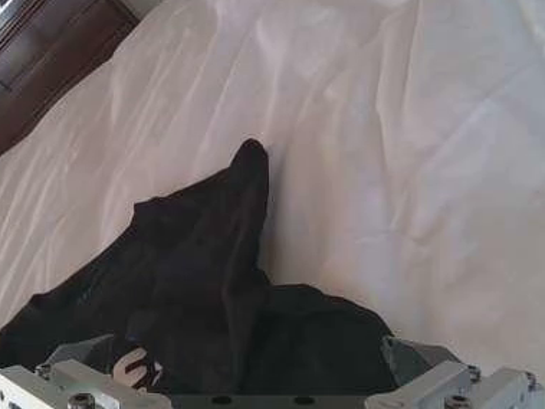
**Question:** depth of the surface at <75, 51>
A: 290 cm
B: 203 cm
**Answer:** A

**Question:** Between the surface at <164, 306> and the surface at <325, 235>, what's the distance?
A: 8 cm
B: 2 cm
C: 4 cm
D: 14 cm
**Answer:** D

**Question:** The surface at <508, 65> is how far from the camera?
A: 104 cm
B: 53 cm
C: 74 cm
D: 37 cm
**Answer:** D

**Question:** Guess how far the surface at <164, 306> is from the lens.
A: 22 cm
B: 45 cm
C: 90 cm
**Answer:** B

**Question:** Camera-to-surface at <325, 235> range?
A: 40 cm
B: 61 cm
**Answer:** A

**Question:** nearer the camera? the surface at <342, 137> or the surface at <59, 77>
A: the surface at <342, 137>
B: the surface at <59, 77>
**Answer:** A

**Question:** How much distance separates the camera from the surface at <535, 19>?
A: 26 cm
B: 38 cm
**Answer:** B

